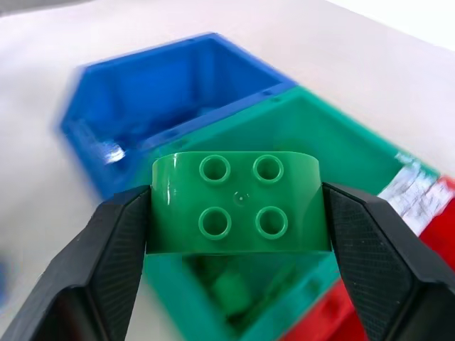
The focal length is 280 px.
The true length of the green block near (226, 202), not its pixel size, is 0.06 m.
